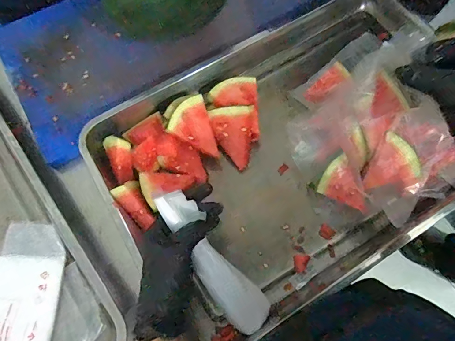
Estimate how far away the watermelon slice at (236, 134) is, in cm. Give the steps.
Edges: (239, 105), (240, 171)
Real size ~ 10.3 cm
Size in the image = sqrt((240 - 239)**2 + (171 - 105)**2) = 66 px
Focal length ~ 350 px
Distance from the camera = focal length * real size / size in the image = 350 * 10.3 / 66 = 54.6 cm
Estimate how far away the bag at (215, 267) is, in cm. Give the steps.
Edges: (161, 194), (260, 328)
Real size ~ 19.5 cm
Size in the image = sqrt((260 - 161)**2 + (328 - 194)**2) = 167 px
Distance from the camera = focal length * real size / size in the image = 350 * 19.5 / 167 = 40.9 cm
